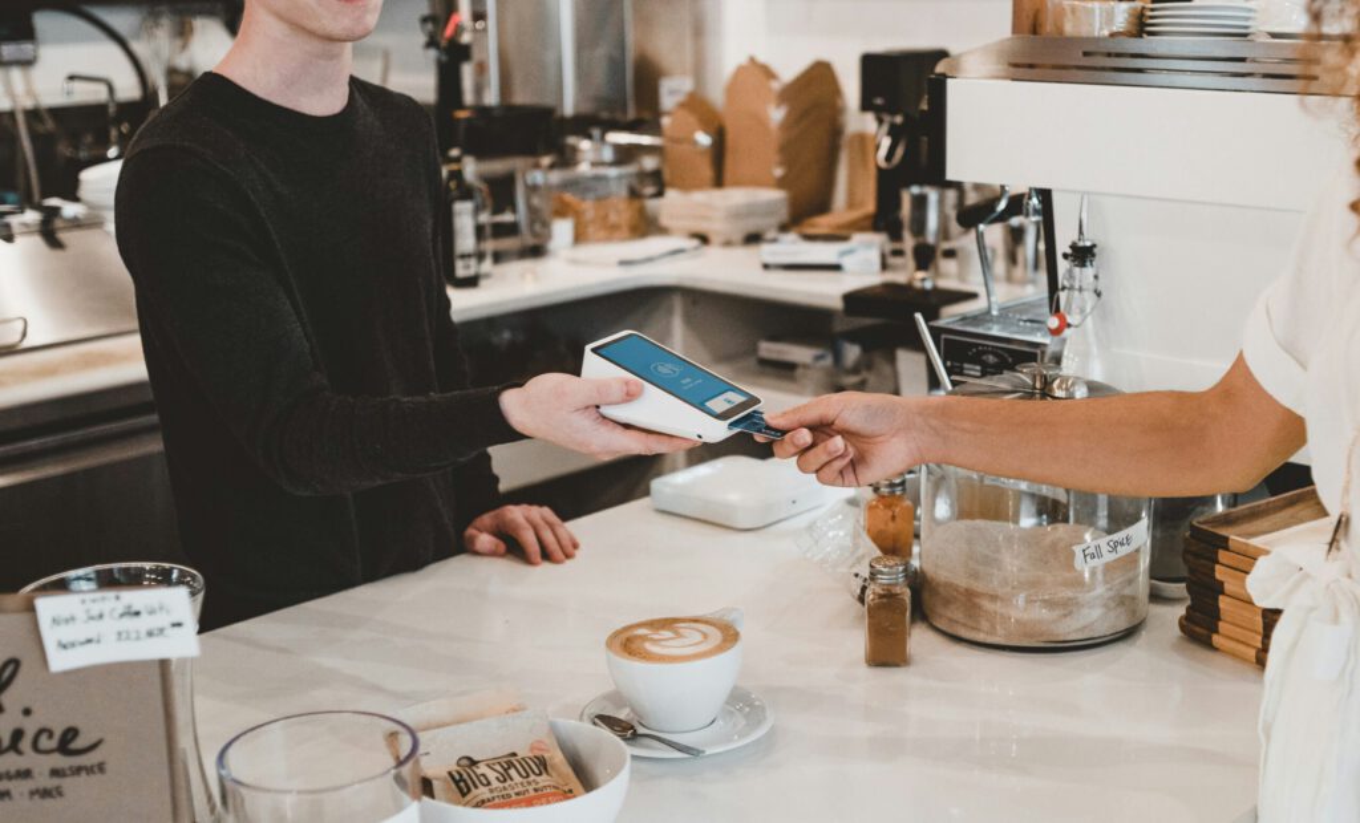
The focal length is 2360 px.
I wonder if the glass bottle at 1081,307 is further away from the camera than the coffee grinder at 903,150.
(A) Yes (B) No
(B) No
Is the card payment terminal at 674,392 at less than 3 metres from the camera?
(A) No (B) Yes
(B) Yes
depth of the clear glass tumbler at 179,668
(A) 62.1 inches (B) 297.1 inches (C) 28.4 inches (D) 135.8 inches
(A) 62.1 inches
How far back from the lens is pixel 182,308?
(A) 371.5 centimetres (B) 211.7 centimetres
(B) 211.7 centimetres
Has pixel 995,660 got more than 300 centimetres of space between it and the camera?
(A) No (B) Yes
(A) No
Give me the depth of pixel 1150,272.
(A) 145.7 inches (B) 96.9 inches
(B) 96.9 inches
